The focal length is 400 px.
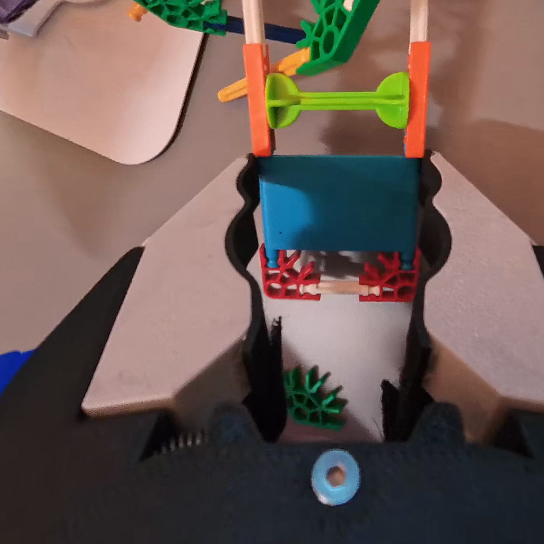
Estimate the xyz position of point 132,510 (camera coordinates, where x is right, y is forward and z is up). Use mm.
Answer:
(-15, 56, -26)

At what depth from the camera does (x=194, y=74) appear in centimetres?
19.4

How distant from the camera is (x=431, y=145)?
15.0 cm

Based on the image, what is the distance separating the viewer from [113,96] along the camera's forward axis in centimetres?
21.6

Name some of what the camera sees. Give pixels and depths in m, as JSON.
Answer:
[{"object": "green connector", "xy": [312, 398], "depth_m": 0.193}, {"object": "blue panel", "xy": [341, 201], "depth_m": 0.142}, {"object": "lime green rod", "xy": [337, 101], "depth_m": 0.125}]

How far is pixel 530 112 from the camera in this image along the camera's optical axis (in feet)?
0.43

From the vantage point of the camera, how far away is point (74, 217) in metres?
0.25

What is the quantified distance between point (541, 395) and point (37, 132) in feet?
0.91

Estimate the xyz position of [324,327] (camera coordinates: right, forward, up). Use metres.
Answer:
(0.026, 0.189, -0.023)

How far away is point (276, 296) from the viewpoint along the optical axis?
17.1 cm

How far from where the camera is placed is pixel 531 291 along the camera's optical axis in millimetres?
74

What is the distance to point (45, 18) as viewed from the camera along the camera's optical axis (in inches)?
8.77
